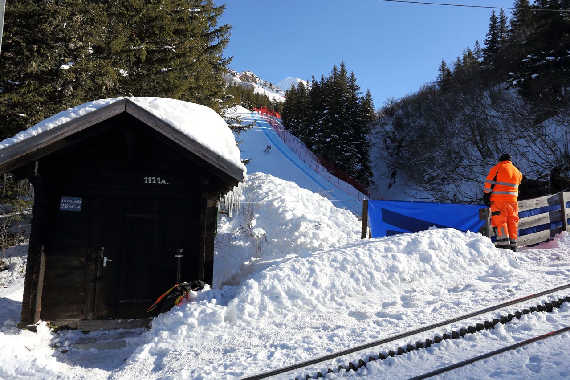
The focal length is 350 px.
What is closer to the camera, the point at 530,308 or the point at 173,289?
the point at 530,308

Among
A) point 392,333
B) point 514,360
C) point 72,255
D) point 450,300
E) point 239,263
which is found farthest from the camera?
point 239,263

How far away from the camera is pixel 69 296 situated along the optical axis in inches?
253

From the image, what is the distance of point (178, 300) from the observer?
19.0 ft

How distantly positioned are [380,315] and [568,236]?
7.26 metres

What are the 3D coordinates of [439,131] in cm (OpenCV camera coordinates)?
(1332, -507, 2998)

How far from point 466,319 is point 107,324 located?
597 cm

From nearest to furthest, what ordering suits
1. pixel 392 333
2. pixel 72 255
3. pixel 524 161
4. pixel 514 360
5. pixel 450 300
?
pixel 514 360 → pixel 392 333 → pixel 450 300 → pixel 72 255 → pixel 524 161

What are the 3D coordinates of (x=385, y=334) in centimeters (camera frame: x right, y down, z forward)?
(131, 187, 450)

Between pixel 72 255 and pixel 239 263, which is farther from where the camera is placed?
pixel 239 263

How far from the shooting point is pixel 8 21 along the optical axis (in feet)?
31.3

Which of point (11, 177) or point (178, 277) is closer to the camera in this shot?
point (178, 277)

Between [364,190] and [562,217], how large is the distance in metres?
22.7

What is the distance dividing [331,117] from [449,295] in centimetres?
3395

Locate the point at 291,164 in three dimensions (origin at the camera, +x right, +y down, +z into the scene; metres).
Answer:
(0.66, -2.65, 35.69)

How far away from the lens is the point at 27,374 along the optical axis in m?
4.44

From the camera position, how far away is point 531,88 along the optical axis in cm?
2273

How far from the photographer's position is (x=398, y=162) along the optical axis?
37.8 m

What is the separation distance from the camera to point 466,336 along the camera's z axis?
4184mm

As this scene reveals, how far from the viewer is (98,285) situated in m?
6.53

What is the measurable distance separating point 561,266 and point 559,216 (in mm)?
3529

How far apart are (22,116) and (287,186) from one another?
880 centimetres

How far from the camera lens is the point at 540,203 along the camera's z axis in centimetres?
928
